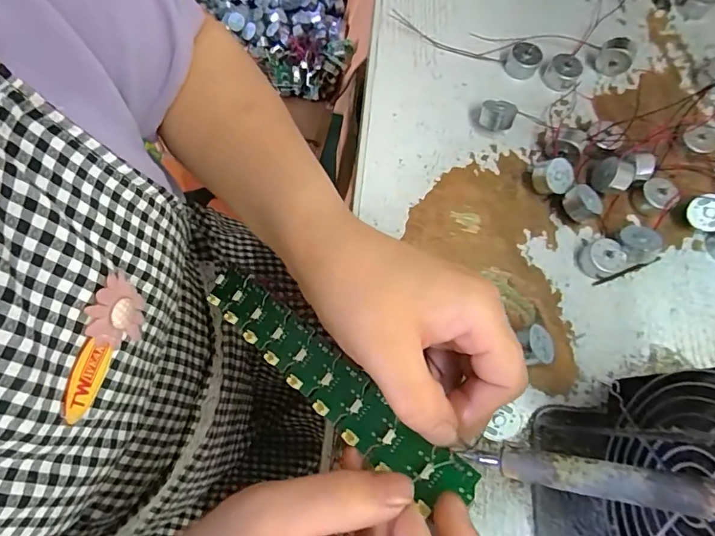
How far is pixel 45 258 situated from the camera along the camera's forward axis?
0.176 meters

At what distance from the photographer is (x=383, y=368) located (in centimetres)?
18.5

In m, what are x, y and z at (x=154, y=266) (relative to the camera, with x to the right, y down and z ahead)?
(-0.110, -0.001, 0.233)

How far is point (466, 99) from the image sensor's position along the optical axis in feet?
1.139

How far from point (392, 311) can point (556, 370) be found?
0.156 metres

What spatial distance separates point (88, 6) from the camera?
20.0 centimetres

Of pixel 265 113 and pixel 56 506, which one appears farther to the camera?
pixel 265 113

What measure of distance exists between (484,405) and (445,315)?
45mm

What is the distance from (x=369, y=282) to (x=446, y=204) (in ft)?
0.485

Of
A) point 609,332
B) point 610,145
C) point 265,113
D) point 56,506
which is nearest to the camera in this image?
point 56,506

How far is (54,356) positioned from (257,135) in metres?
0.151

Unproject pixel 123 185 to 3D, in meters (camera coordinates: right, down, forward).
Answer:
(-0.116, -0.041, 0.212)

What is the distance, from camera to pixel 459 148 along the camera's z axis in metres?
0.332

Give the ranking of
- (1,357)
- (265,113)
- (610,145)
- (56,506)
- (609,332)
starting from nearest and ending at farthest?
(1,357), (56,506), (265,113), (609,332), (610,145)

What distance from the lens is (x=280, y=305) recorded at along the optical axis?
0.895 feet

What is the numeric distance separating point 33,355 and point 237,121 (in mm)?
163

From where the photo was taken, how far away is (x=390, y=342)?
184mm

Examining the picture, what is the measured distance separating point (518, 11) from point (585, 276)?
223 millimetres

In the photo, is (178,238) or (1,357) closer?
(1,357)

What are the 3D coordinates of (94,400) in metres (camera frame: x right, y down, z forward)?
(-0.128, 0.064, 0.206)

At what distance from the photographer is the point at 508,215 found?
1.049ft

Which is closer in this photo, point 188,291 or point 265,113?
point 265,113

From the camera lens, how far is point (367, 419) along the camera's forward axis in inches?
8.86
